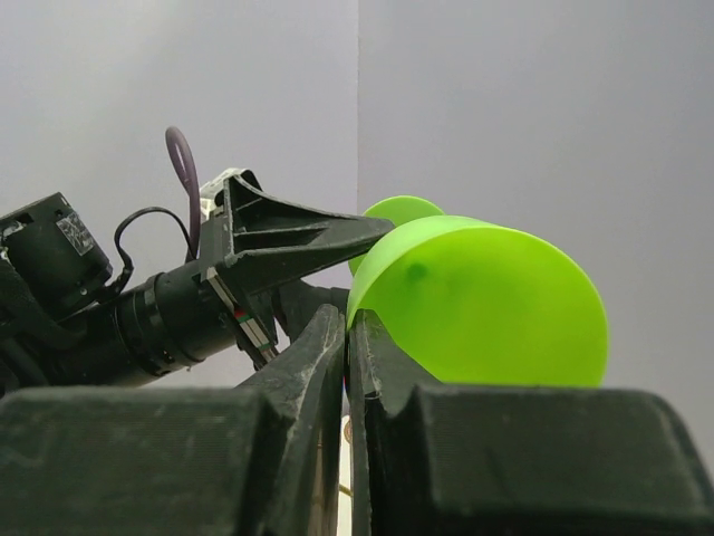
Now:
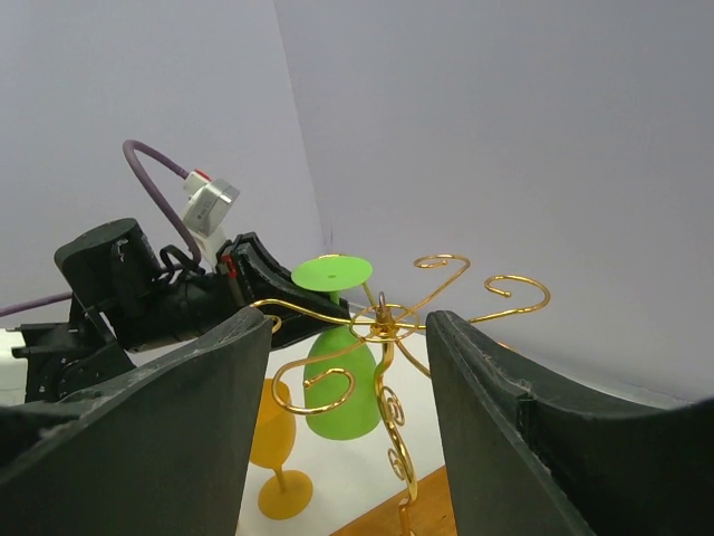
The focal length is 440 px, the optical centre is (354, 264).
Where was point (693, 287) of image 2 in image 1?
out of view
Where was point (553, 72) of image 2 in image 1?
[648, 238]
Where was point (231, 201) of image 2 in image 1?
moved
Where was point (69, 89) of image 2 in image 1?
[147, 162]
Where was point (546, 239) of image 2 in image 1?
hidden
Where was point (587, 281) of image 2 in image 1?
hidden
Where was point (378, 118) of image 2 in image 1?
hidden
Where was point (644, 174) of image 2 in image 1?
out of view
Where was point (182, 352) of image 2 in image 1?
on the gripper
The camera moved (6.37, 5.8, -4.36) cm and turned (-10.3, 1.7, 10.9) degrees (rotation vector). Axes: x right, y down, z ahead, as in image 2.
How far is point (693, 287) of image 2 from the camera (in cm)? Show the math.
Same point in image 1: out of view, so can't triangulate
Depth by eye ≈ 57.2 cm
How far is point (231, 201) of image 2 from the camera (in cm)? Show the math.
Same point in image 1: it moved, so can't triangulate
Depth by eye ≈ 36.2 cm
